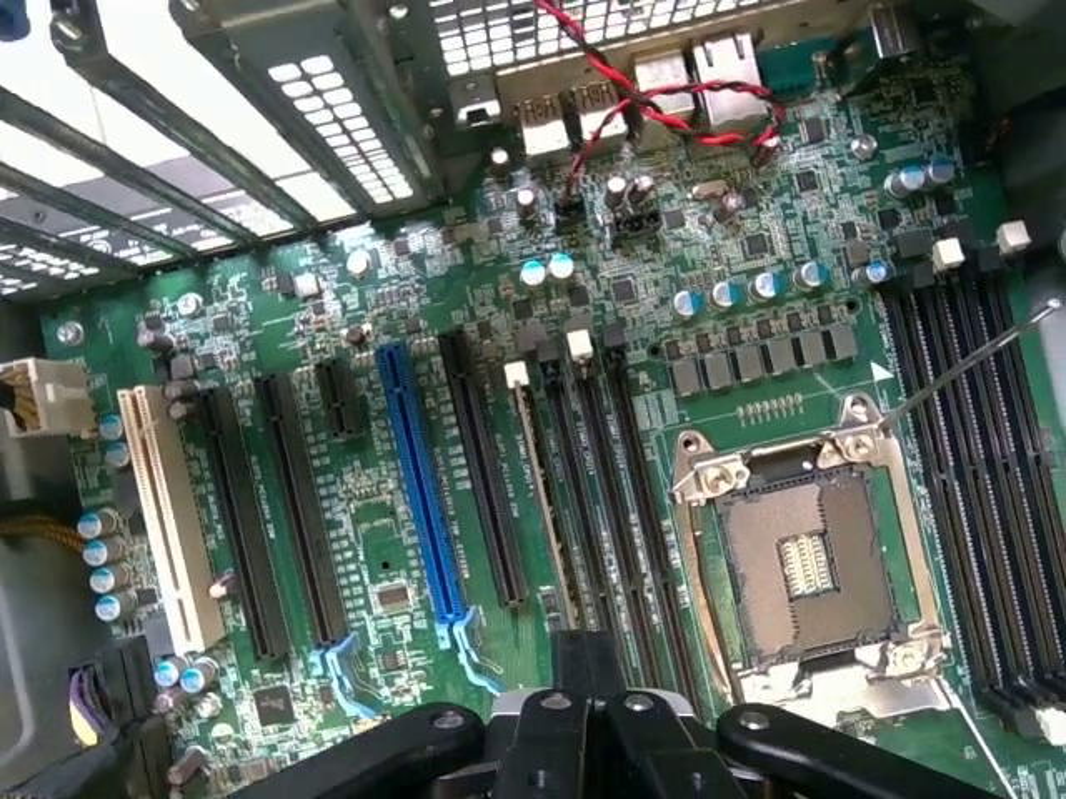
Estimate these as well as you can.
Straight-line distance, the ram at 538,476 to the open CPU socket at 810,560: 9.4 cm.
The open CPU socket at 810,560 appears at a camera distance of 21.5 cm.
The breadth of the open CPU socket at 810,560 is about 7.7 cm.
